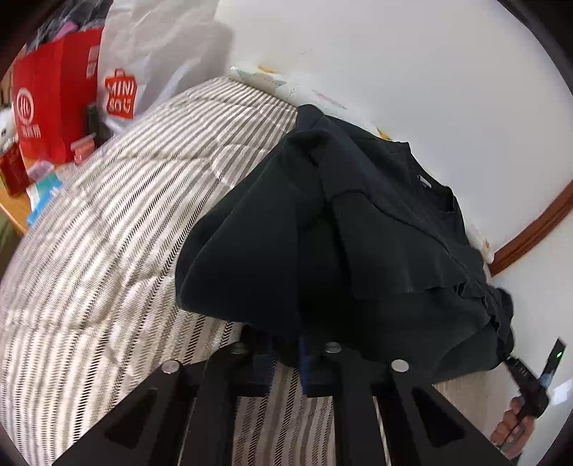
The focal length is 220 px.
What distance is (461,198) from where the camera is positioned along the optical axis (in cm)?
41.1

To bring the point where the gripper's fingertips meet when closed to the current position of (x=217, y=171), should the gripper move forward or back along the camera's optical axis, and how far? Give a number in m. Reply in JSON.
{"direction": "forward", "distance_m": 0.034}

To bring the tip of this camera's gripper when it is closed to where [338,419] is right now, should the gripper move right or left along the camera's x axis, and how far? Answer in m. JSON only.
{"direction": "right", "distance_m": 0.017}

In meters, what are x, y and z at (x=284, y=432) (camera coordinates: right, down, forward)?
(0.001, 0.099, 0.087)

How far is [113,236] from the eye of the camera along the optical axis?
10.2cm

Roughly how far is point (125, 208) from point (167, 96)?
0.927 feet

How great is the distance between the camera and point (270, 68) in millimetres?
293

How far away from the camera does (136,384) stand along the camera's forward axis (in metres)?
0.071

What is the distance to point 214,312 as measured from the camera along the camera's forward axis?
0.089m

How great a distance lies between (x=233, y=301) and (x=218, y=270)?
15mm

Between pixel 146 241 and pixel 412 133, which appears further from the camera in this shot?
pixel 412 133

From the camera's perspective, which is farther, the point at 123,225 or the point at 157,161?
the point at 157,161

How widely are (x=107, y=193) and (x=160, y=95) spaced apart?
272 mm

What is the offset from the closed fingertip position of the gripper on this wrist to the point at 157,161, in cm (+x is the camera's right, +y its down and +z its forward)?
(-9.9, -10.3, 1.4)

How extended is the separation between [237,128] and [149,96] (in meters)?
0.208

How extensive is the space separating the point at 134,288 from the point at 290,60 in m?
0.404

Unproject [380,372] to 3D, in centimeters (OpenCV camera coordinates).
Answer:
(3.7, 4.7, 6.7)

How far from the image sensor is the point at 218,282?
0.297 feet

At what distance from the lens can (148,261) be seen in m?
0.107

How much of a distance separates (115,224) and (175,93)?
0.298 m

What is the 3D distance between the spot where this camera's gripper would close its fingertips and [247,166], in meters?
0.122

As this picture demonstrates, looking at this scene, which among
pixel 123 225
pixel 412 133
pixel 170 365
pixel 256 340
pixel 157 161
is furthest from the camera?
pixel 412 133

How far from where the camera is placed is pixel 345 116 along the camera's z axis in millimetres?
313

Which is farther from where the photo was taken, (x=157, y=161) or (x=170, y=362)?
(x=157, y=161)

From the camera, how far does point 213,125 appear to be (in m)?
0.196

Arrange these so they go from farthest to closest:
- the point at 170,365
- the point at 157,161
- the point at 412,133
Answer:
the point at 412,133
the point at 157,161
the point at 170,365

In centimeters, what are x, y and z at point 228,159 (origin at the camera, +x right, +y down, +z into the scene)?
(-4.7, -7.7, 17.7)
